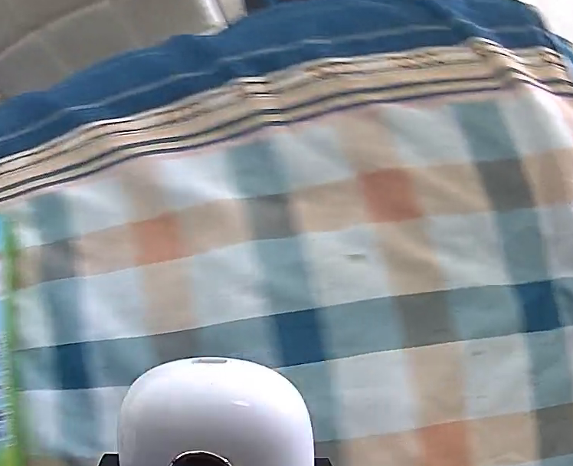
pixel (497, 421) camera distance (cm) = 23.5
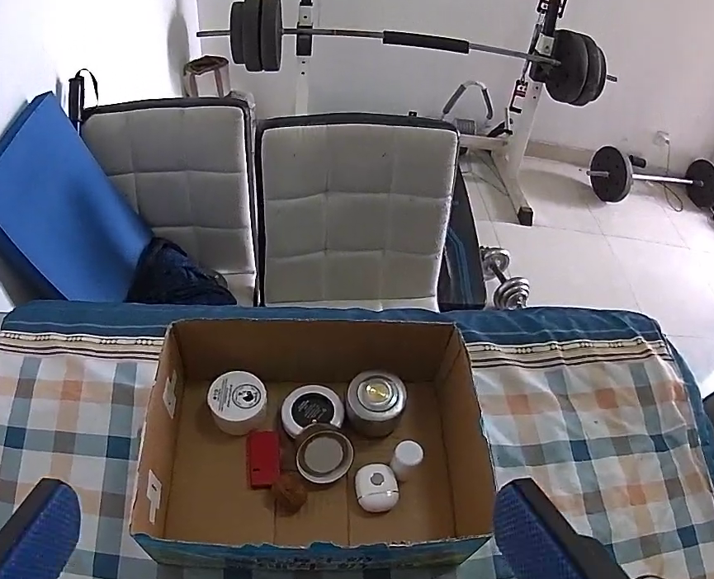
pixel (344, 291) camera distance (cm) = 115.2
